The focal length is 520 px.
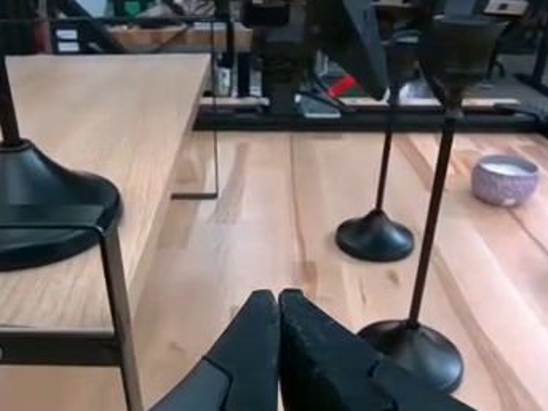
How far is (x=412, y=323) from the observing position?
32.5 centimetres

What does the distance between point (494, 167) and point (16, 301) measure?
0.516 metres

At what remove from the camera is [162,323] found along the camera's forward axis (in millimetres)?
361

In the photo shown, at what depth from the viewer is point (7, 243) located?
0.156 meters

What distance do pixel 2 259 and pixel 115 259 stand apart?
0.052m

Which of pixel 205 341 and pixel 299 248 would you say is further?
pixel 299 248

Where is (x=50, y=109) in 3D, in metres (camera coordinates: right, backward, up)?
(-0.141, -0.320, 0.060)

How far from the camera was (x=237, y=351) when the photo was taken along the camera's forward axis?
0.249 feet

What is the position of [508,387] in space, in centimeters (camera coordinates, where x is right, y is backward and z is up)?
(14.1, -31.8, -11.0)

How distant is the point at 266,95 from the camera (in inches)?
29.94

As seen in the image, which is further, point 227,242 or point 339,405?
point 227,242

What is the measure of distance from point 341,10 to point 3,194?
0.669 ft

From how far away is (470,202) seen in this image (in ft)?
1.800

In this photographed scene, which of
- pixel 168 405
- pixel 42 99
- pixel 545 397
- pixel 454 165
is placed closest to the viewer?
pixel 168 405

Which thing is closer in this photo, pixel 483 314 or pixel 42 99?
pixel 42 99

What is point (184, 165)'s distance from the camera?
625 millimetres

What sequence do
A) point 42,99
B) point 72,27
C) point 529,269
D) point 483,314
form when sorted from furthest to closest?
point 72,27 > point 529,269 > point 483,314 > point 42,99

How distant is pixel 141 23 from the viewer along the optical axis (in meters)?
1.638

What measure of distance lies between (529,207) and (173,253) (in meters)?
0.360

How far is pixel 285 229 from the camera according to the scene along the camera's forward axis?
0.491 m

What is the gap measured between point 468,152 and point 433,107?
0.147 meters

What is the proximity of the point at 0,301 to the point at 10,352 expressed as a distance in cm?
1.8

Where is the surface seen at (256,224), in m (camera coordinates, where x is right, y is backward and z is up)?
(-0.017, -0.496, -0.019)
